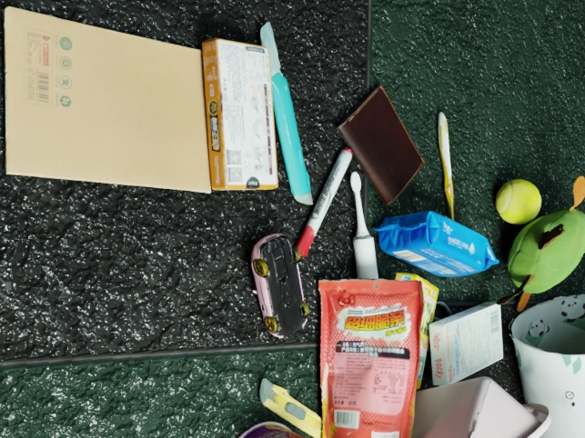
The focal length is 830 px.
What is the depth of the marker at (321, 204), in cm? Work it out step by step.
Edges: (349, 147), (297, 260)
Real span across the line of sight ~ 14.7 cm
Span in pixels = sqrt((349 - 297)**2 + (260 - 147)**2) = 124 px
Distance from the camera = focal length * real span / span in pixels = 830 * 14.7 / 124 = 98.4 cm
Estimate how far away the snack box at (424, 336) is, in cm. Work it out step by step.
Edges: (396, 273), (420, 385)
Real span across the line of sight ~ 14.9 cm
Span in pixels = sqrt((420 - 396)**2 + (385 - 273)**2) = 115 px
Distance from the camera = focal length * real span / span in pixels = 830 * 14.9 / 115 = 107.5 cm
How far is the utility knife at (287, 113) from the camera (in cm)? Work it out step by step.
Edges: (263, 23), (304, 204)
Real span across the line of sight ~ 20.9 cm
Span in pixels = sqrt((304 - 263)**2 + (204 - 23)**2) = 186 px
Distance from the camera = focal length * real span / span in pixels = 830 * 20.9 / 186 = 93.3 cm
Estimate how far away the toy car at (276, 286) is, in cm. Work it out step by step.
Edges: (266, 235), (290, 336)
Real span across the line of sight ~ 11.7 cm
Span in pixels = sqrt((290 - 266)**2 + (336 - 235)**2) = 104 px
Distance from the camera = focal length * real span / span in pixels = 830 * 11.7 / 104 = 93.4 cm
